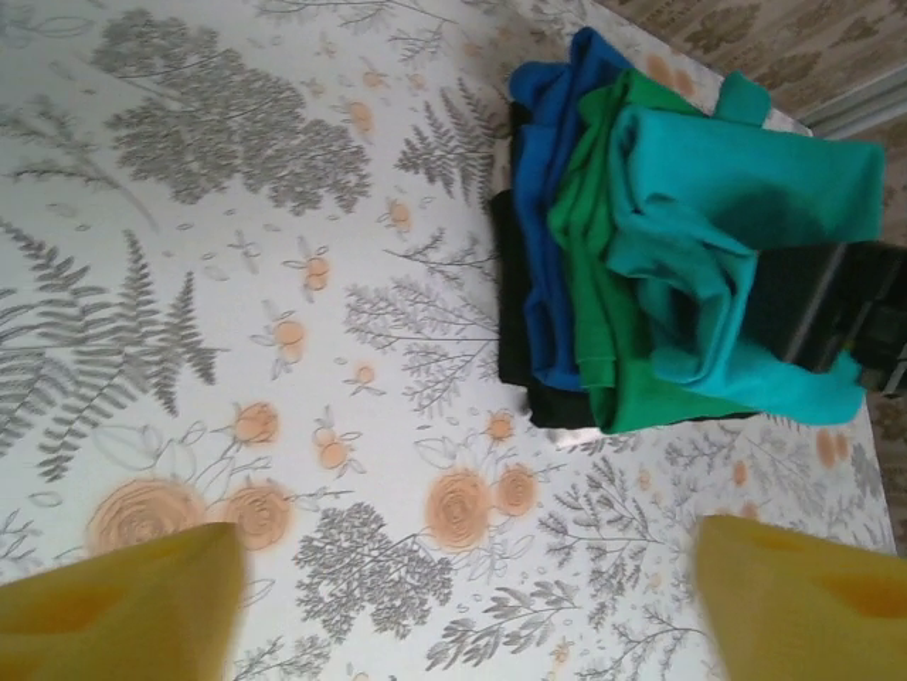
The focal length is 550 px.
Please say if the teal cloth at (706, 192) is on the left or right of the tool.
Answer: Easy: right.
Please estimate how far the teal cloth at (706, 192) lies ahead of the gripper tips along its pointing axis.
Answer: 21.2 cm or so.
